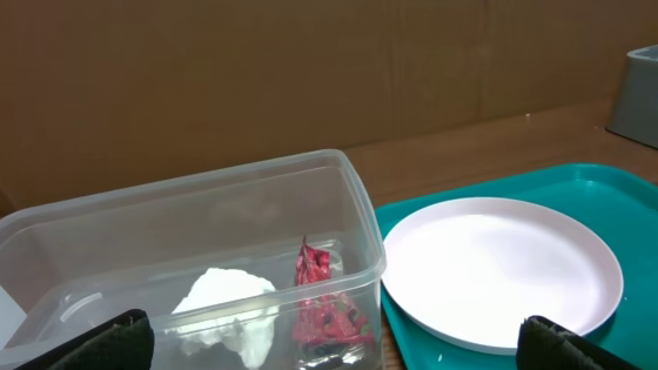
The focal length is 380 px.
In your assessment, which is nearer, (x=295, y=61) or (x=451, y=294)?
(x=451, y=294)

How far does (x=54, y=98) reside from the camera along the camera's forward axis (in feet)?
1.805

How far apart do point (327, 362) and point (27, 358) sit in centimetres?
16.1

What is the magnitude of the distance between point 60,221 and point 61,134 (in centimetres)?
29.4

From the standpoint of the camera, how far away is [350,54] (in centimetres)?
55.8

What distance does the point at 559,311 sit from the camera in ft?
0.901

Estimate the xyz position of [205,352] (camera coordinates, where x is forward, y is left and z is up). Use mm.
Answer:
(217, 71, -96)

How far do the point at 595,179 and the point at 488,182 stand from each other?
4.75 inches

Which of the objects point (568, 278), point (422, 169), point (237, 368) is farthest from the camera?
point (422, 169)

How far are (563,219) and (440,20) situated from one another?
0.346m

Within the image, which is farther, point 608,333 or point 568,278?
point 568,278

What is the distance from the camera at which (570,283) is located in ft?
0.971

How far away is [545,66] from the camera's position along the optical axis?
60.7cm

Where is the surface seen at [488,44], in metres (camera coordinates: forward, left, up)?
(0.578, -0.242, 0.214)

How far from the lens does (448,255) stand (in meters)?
0.348

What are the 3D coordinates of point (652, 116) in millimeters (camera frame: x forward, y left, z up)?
(483, -420, 88)

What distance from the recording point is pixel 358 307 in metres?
0.212

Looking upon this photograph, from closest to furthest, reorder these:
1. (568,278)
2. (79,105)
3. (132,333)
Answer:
(132,333) → (568,278) → (79,105)

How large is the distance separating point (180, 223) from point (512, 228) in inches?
12.63

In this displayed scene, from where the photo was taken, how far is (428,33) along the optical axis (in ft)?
1.832

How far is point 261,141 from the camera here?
0.605 m

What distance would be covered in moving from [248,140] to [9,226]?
32.6 cm
